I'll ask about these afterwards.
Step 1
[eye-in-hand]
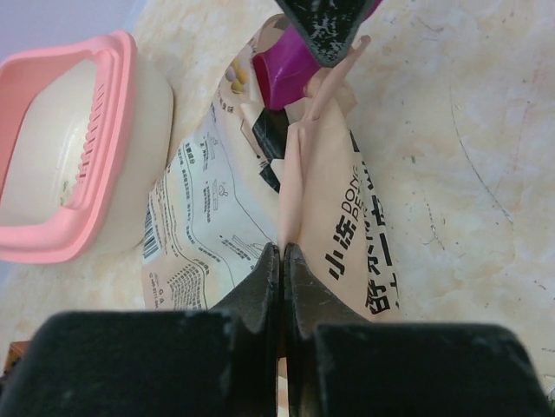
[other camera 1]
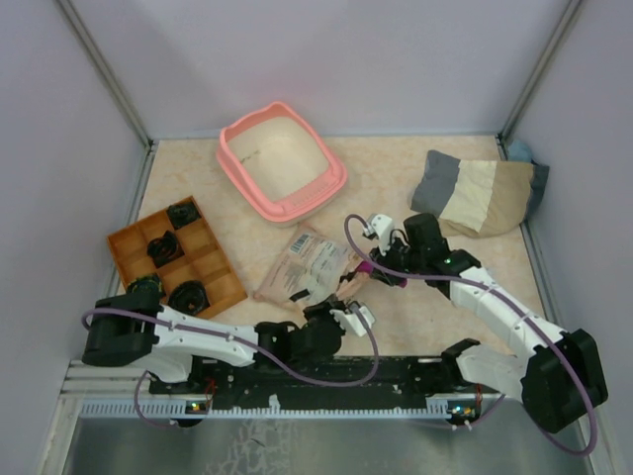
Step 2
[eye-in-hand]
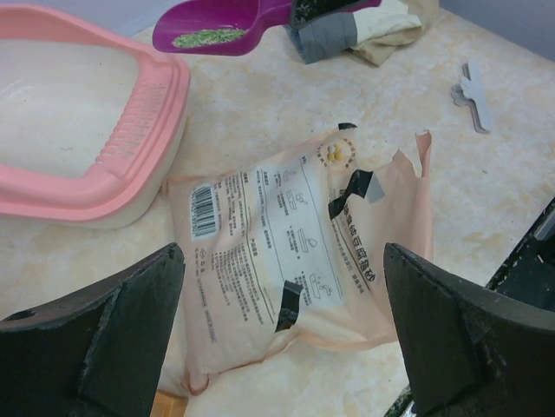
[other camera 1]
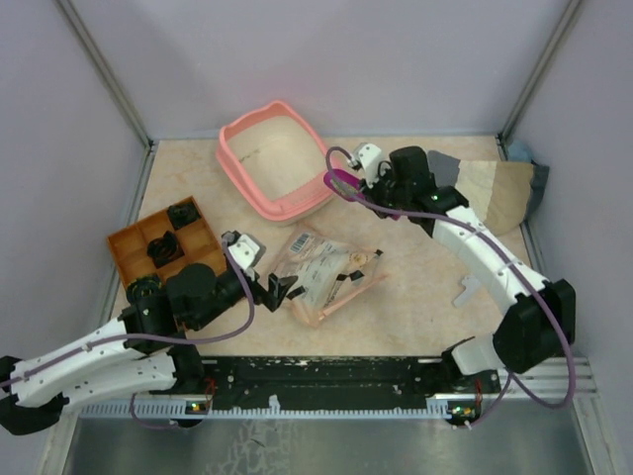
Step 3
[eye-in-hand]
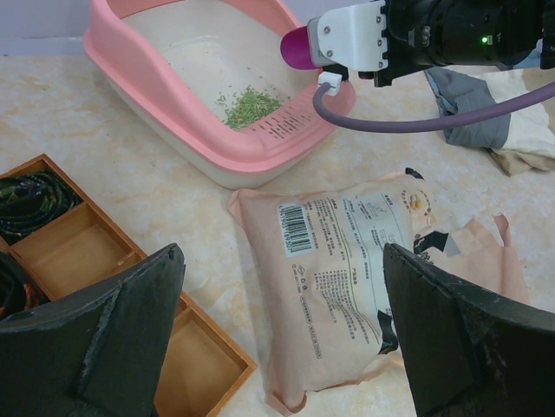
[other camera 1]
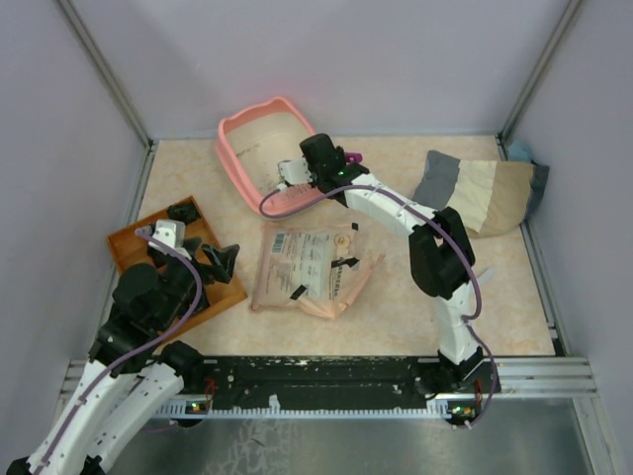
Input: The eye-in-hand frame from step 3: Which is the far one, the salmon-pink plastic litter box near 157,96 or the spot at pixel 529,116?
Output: The spot at pixel 529,116
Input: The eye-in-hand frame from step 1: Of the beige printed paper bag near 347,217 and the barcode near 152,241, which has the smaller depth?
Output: The beige printed paper bag
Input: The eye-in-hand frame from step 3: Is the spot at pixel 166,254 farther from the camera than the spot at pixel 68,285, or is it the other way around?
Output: The spot at pixel 68,285
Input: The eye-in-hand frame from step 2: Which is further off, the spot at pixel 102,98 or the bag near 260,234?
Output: The spot at pixel 102,98
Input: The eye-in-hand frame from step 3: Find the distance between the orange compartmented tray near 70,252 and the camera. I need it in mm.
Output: 380 mm
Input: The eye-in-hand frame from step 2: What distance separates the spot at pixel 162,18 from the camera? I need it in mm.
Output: 343 mm
